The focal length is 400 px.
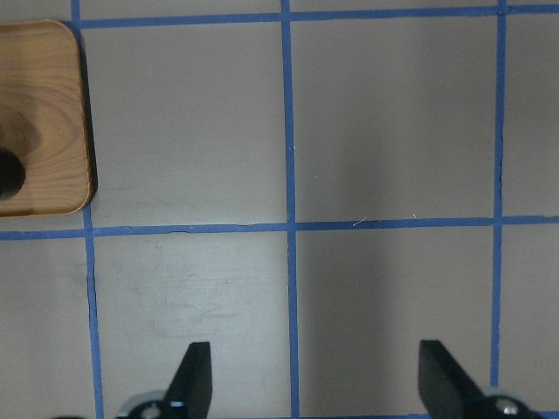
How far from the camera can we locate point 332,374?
48.9 centimetres

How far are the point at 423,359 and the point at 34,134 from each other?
49.2 cm

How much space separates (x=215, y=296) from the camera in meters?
0.48

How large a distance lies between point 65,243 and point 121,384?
0.18m

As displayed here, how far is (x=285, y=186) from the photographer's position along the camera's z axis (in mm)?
473

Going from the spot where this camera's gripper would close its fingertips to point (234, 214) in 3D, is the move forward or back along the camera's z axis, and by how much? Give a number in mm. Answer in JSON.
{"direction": "forward", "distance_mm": 316}

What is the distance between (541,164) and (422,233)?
157 millimetres

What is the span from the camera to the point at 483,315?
0.48m

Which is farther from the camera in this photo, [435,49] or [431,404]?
[435,49]

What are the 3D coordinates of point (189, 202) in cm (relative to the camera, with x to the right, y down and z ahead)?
(-11.0, -0.8, 47.6)

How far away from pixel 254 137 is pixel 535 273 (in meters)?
0.37

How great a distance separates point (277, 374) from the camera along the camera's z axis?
1.608 ft

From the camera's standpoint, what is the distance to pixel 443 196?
1.545 feet

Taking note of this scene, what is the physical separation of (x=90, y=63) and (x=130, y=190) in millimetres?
154

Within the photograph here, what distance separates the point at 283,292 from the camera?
1.582ft

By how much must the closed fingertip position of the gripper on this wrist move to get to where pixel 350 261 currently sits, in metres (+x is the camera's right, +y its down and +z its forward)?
(0.068, 0.004, 0.318)

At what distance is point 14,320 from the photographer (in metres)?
0.49

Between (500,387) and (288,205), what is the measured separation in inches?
13.32

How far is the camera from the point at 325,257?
0.48m

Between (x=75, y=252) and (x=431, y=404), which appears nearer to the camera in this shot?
(x=431, y=404)

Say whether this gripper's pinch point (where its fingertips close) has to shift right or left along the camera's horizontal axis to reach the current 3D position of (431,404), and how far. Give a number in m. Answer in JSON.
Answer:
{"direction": "right", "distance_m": 0.039}

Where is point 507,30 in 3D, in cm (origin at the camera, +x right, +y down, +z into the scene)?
(25.3, -20.2, 45.5)

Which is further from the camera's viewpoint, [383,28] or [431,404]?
[383,28]

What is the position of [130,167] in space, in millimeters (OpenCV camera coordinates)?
(-179, -49, 474)

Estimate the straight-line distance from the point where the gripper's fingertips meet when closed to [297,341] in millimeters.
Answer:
342
